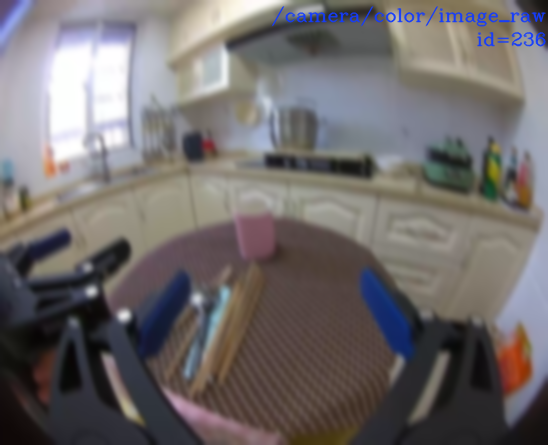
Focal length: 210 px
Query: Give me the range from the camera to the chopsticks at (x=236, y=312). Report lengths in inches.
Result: approximately 11.8 in
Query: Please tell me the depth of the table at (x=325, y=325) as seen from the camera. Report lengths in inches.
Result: approximately 11.0 in
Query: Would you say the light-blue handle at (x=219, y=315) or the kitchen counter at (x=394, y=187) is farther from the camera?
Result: the kitchen counter
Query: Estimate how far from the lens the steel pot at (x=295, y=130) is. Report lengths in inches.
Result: approximately 43.6 in
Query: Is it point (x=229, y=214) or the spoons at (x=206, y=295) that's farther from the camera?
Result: point (x=229, y=214)
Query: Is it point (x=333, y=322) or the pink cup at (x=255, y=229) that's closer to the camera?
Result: point (x=333, y=322)
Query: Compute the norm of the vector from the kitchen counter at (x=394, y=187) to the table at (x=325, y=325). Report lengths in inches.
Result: approximately 24.9 in
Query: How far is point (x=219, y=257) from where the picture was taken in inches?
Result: approximately 18.6 in
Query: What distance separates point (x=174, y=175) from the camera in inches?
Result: approximately 51.5 in
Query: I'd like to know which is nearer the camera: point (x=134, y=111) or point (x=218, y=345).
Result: point (x=218, y=345)
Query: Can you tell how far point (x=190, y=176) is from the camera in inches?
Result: approximately 54.8 in
